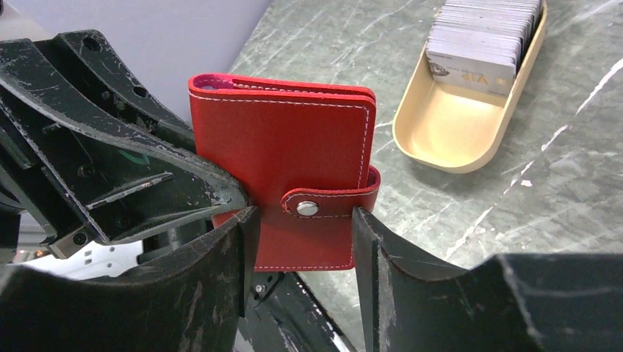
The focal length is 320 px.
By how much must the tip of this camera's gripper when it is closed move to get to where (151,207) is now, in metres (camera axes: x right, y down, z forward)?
(-0.079, -0.002, 0.013)

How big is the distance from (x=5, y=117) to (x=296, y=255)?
5.53 inches

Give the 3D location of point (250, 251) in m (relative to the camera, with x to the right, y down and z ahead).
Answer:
(-0.027, 0.031, 0.128)

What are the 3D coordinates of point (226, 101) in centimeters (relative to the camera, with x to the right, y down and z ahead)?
(-3.4, -2.8, 12.0)

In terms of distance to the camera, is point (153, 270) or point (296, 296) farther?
point (296, 296)

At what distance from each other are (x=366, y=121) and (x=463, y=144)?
25.6 centimetres

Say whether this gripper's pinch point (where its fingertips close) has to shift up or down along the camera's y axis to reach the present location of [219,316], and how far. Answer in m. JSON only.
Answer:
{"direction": "down", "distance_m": 0.021}

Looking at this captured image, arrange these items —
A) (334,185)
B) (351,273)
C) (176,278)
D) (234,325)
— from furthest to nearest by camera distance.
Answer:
(351,273), (334,185), (234,325), (176,278)

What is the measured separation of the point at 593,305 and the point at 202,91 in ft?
0.40

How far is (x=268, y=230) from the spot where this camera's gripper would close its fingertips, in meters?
0.02

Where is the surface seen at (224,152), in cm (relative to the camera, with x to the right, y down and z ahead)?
(-3.9, -0.9, 13.4)

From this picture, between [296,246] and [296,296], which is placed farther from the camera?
[296,296]

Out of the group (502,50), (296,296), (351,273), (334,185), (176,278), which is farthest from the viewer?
(296,296)

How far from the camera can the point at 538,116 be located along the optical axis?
308mm

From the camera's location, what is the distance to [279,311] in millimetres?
429

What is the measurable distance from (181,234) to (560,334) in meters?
0.40

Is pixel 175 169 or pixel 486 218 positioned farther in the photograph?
pixel 486 218

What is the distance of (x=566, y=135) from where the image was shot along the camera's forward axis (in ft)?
0.96

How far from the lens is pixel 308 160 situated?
13.2 cm

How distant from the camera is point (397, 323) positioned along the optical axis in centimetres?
6.3

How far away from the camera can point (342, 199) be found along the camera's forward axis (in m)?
0.14

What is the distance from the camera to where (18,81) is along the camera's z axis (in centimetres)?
12.9

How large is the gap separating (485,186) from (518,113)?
0.08 m

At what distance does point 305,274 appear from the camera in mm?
422

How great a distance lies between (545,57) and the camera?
315mm

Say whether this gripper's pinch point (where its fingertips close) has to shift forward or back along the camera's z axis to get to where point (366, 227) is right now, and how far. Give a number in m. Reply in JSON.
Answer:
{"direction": "back", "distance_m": 0.039}

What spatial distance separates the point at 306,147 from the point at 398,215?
0.26 metres
